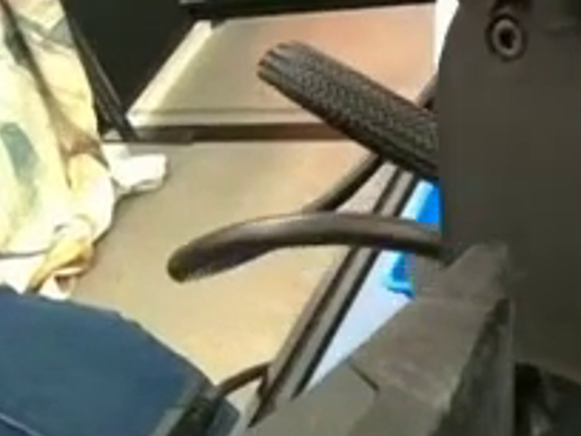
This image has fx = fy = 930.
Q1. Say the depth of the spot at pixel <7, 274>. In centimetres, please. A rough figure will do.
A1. Roughly 211 cm

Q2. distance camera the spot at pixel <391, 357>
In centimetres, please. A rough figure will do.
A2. Roughly 8 cm

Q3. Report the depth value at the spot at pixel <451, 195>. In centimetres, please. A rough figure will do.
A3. Roughly 13 cm

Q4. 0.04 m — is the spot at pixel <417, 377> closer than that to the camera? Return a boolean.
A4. False

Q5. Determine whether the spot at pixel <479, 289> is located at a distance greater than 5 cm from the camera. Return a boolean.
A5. True

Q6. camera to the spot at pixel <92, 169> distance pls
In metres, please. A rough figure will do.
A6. Roughly 2.26 m

